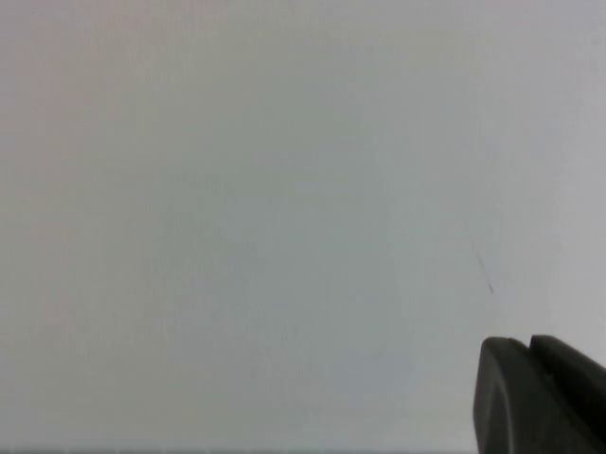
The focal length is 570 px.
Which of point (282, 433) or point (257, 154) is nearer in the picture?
point (257, 154)

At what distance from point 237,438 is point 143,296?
166mm

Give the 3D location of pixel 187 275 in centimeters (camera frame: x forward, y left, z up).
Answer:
(50.5, 10.4, -3.7)

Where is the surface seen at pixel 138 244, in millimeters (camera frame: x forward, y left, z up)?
(495, 143, -9)

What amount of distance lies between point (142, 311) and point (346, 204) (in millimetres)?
204

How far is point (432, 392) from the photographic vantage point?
0.54 metres

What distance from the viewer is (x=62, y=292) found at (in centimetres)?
51.1

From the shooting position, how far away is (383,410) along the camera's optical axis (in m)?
0.55

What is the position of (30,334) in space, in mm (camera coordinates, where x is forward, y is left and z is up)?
(521, 246, -90)

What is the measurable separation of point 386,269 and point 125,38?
28.5cm

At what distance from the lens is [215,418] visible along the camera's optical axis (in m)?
0.55

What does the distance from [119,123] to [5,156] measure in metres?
0.09

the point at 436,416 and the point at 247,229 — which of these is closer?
the point at 247,229

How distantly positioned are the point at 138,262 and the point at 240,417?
0.579 feet

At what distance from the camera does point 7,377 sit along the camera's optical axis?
1.748 feet

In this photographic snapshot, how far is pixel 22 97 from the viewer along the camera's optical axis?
44.5 centimetres

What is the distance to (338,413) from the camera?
21.53 inches

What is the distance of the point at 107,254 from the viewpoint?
1.639ft

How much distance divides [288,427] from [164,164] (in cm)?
27.3

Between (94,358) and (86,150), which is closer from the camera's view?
(86,150)

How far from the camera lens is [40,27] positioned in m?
0.43
